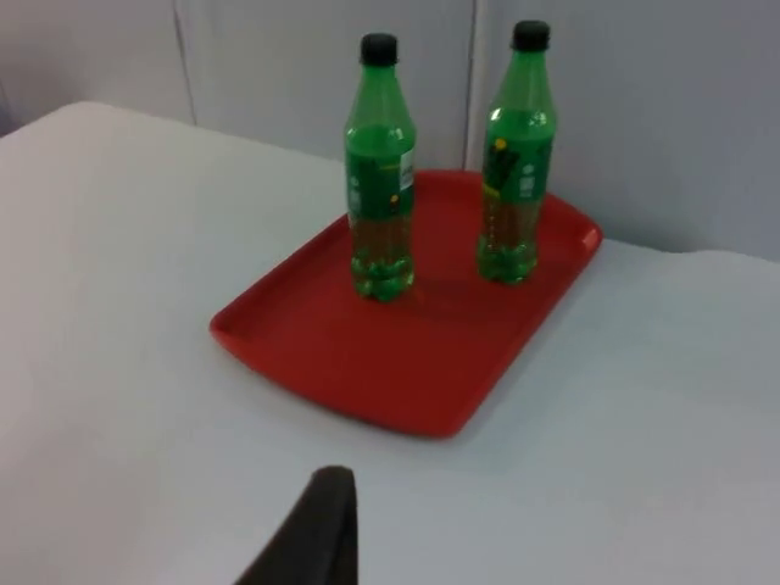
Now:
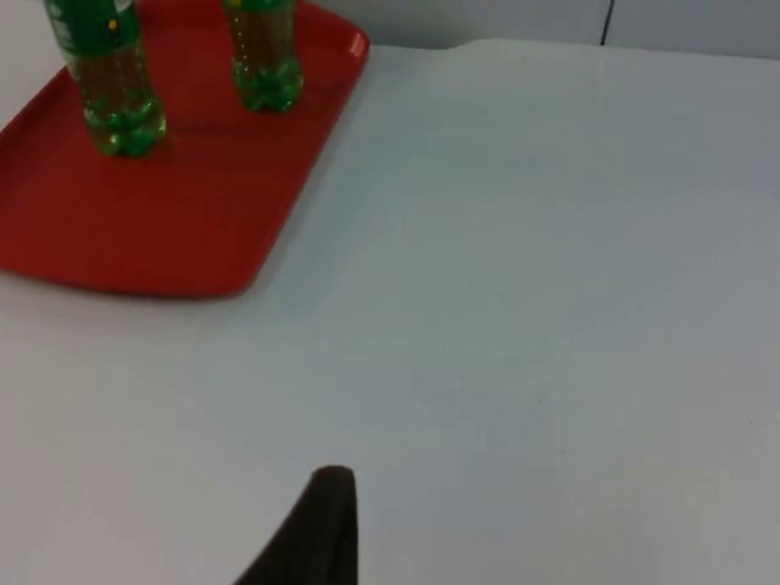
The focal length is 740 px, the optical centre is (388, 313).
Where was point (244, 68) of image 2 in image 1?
[488, 245]
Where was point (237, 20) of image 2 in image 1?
[491, 206]
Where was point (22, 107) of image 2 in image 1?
[303, 245]
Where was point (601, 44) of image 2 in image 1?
out of view
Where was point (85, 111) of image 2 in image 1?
[353, 259]
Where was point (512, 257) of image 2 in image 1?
[712, 466]
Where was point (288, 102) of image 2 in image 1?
[518, 278]
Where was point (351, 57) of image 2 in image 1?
[582, 247]
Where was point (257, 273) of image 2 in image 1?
[464, 424]
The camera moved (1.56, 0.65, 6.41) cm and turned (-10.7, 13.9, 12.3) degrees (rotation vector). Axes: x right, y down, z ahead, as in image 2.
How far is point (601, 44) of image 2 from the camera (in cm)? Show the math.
Same point in image 1: out of view, so can't triangulate
Depth ≈ 72.0 cm
